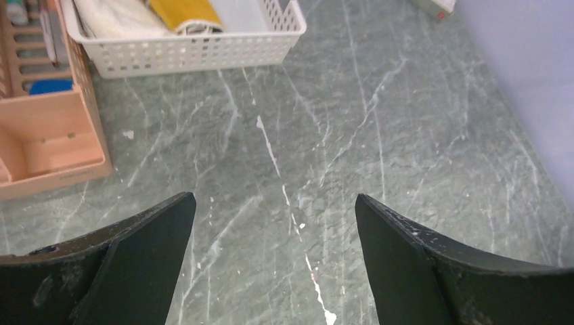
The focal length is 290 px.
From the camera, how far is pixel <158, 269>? Estimated at 108 millimetres.
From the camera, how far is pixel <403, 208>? Estimated at 475 millimetres.
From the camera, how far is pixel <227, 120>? Estimated at 429 millimetres.
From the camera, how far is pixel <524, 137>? Estimated at 646 millimetres.
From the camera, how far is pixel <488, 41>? Estimated at 725 millimetres.
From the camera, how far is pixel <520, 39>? Estimated at 666 millimetres.
